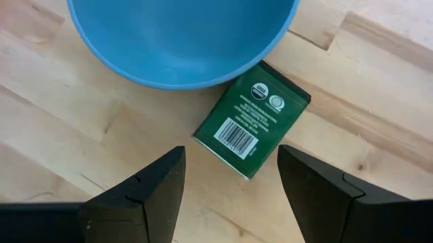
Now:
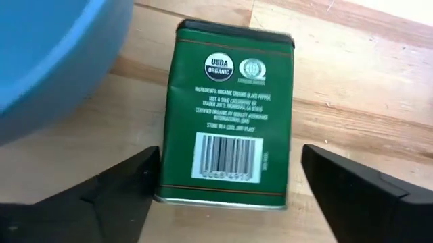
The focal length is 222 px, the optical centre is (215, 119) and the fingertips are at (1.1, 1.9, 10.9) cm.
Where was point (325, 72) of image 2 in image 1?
[376, 90]
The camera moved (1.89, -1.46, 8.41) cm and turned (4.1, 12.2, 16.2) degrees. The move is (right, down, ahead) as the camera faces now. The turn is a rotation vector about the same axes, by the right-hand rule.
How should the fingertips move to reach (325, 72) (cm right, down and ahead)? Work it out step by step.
In image 1: (376, 90)
Lens distortion: small, but the parallax is too slight for a reliable depth
Depth ~ 14.2 cm
Right of the camera = (x - centre x) * depth / focal length = (325 - 215) * 14.2 / 222 = 7.0 cm
Down from the camera = (y - centre y) * depth / focal length = (72 - 119) * 14.2 / 222 = -3.0 cm
From the fingertips = (right, down, depth) - fingertips = (7.0, -3.0, 14.2) - (1.1, 1.9, 10.9) = (5.9, -4.9, 3.3) cm
Would the fingertips close on that exact spot? no
